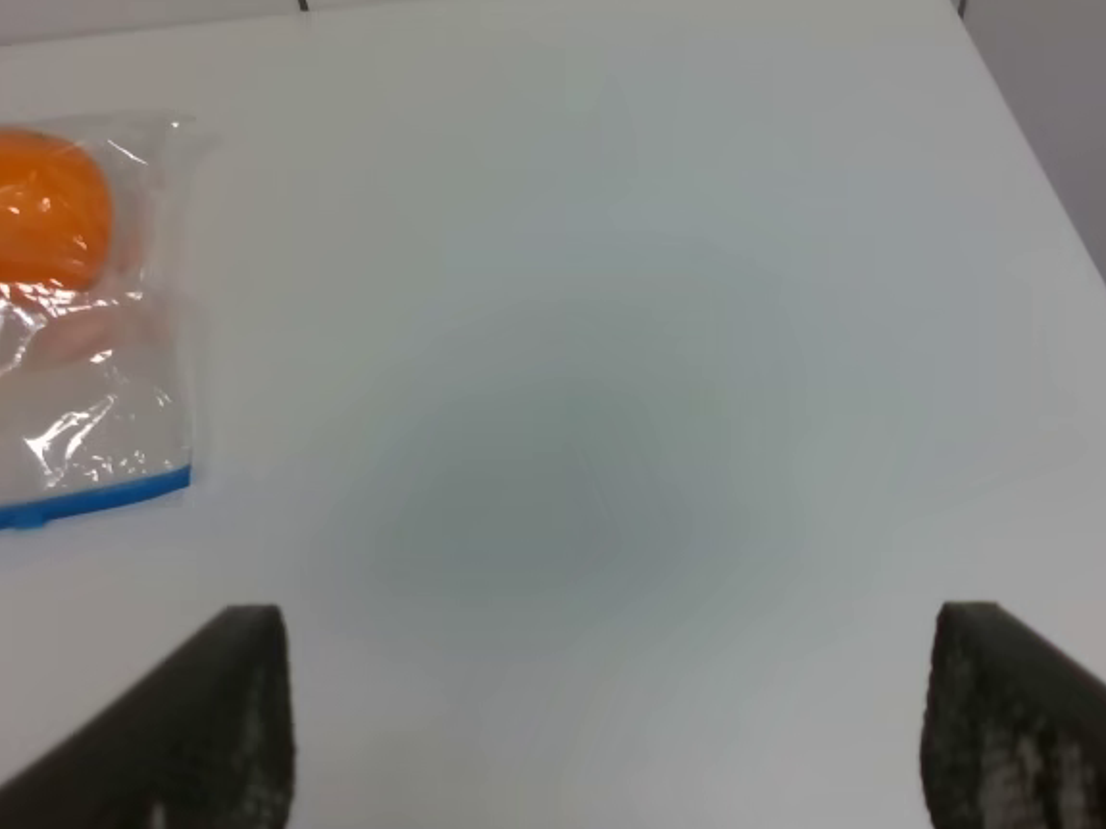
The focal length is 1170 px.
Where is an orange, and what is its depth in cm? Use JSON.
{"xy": [29, 193], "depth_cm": 49.3}
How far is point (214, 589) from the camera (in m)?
0.43
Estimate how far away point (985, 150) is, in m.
0.59
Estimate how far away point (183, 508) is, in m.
0.46
